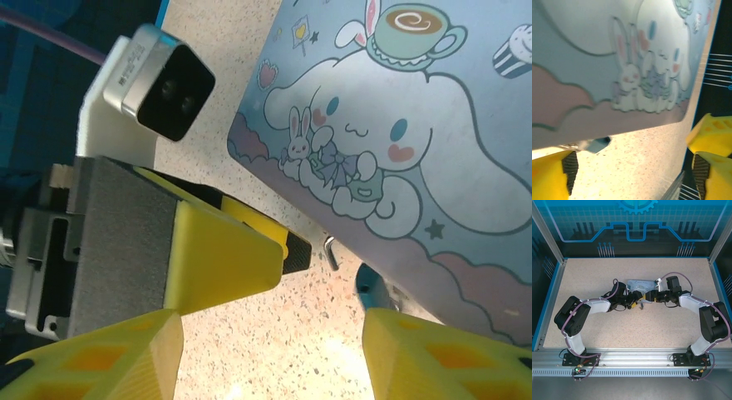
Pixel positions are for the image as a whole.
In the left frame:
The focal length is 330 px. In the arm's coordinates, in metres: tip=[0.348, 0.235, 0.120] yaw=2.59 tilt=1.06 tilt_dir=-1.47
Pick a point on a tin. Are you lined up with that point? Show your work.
Tin: pixel (432, 167)
Spot straight below the gripper: (350, 319)
Error right in the image ≈ 0.037 m
Error up in the image ≈ 0.046 m
Image right, in the arm's axes = (cos(yaw), sin(yaw)) = (cos(2.59), sin(2.59)) = (-0.852, 0.524)
Image up, in the arm's axes = (-sin(yaw), cos(yaw)) = (-0.524, -0.852)
Move = error right × image right + error up × image up = 0.037 × (-0.852, 0.524) + 0.046 × (-0.524, -0.852) = (-0.056, -0.020) m
Target = tip + move = (0.348, 0.235) + (-0.056, -0.020) = (0.292, 0.215) m
Length of the move = √((-0.056)² + (-0.020)²) = 0.059 m
Lined up (within 0.02 m)? 0.059 ≥ 0.02, so no
